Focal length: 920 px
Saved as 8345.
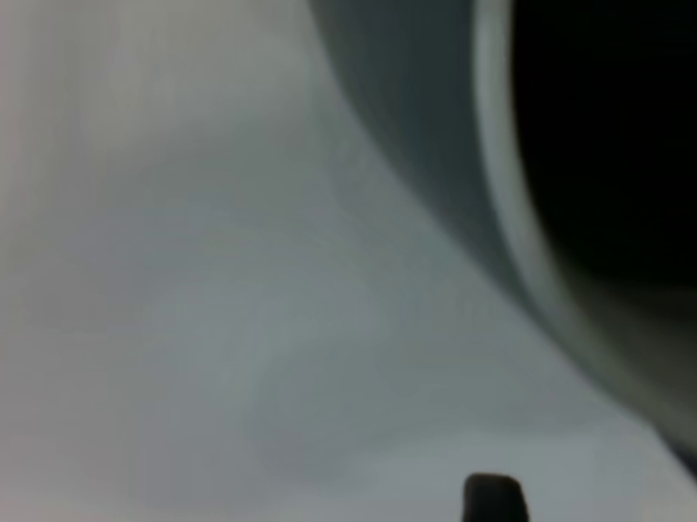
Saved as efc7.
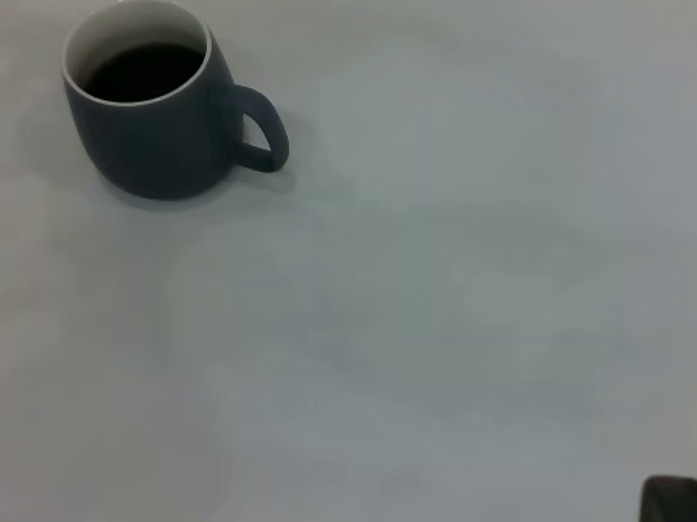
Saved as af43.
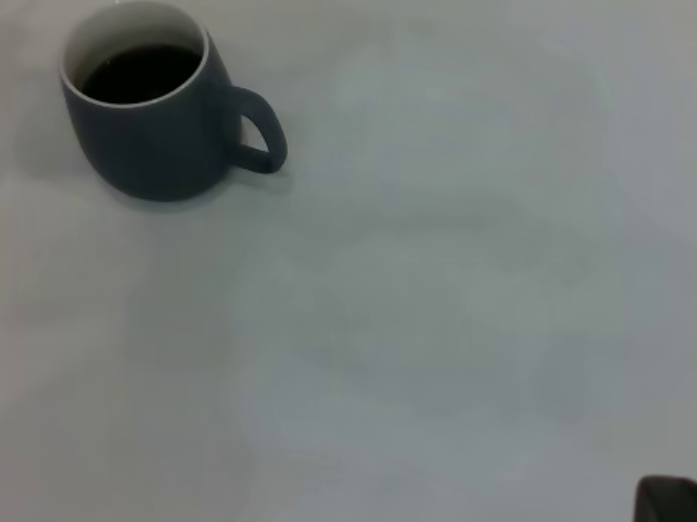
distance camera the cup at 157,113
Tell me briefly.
About 0.523 metres.
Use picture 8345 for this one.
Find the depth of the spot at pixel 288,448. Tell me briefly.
Roughly 0.200 metres from the viewpoint.
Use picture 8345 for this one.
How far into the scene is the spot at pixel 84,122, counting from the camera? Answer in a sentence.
The camera is 0.164 metres from the spot at pixel 84,122.
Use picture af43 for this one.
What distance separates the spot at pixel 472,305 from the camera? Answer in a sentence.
That's 0.533 metres.
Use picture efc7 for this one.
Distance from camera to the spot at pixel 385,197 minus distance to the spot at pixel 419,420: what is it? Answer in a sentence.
Depth difference is 0.079 metres.
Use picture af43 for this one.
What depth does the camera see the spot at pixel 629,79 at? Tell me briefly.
Maybe 0.622 metres.
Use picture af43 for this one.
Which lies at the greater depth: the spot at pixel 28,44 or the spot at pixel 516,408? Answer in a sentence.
The spot at pixel 28,44 is further.
